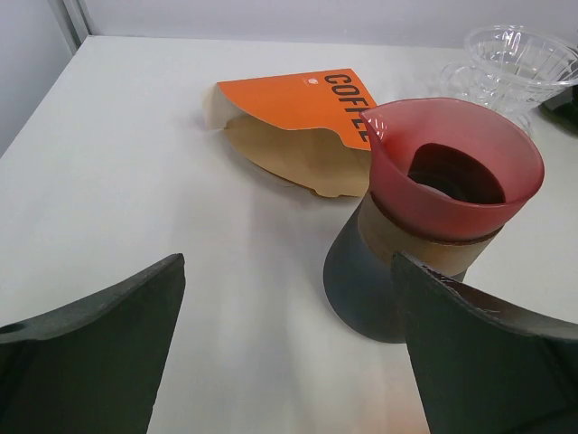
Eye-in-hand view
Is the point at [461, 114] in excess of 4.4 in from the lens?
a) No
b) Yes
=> b) Yes
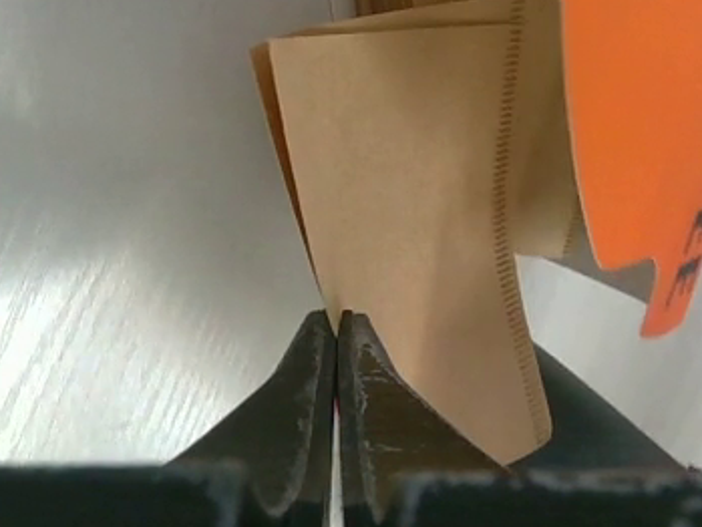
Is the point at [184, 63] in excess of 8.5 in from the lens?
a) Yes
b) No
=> b) No
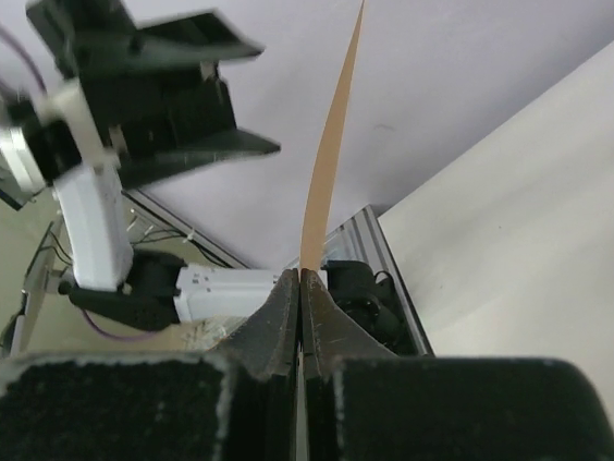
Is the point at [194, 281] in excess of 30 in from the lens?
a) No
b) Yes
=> a) No
